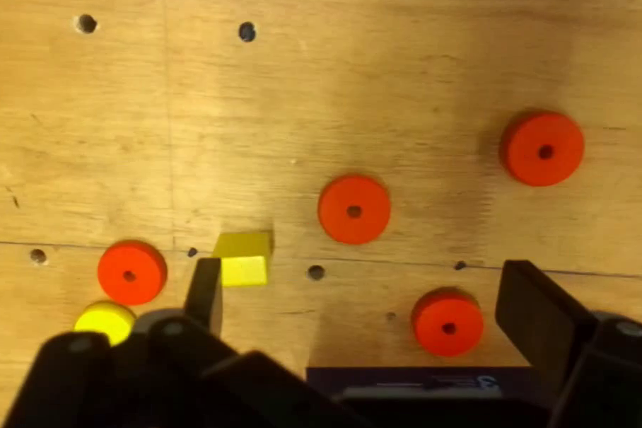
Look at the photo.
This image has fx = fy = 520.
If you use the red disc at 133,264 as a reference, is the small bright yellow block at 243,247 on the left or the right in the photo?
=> right
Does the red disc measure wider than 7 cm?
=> no
